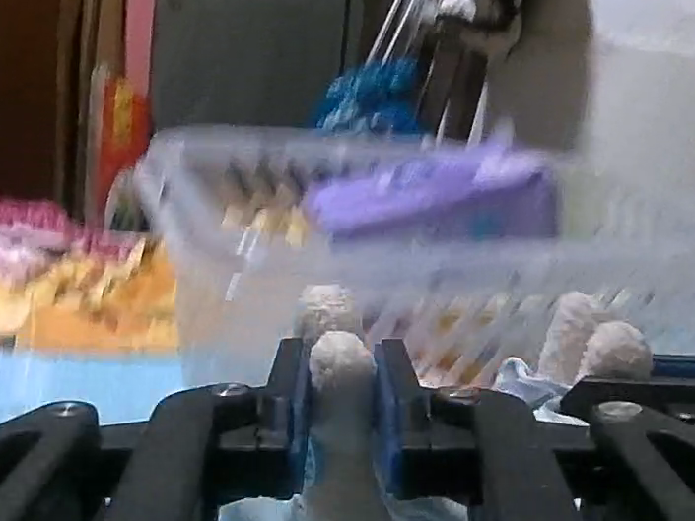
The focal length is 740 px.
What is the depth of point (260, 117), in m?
2.809
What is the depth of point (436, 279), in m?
0.233
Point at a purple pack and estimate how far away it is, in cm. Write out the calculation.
Location: (451, 195)
Edges: (305, 199), (557, 190)
Apparent span = sqrt((557 - 305)^2 + (199 - 190)^2) = 252 px
Physical span: about 12.8 cm
Depth = focal length * physical span / apparent span = 740 * 12.8 / 252 = 37.6 cm
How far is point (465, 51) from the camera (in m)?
1.755
